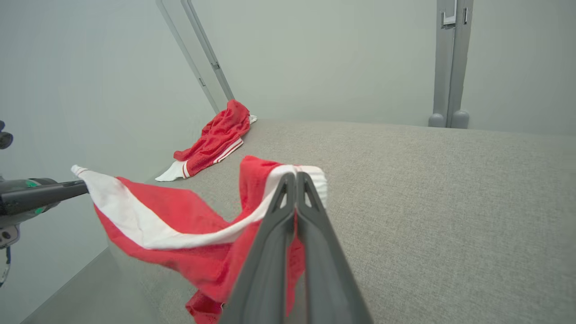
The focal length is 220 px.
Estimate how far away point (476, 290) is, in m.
0.181
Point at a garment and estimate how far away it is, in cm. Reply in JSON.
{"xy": [218, 142], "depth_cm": 51.9}
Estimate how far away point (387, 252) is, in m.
0.229
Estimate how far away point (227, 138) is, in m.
0.530
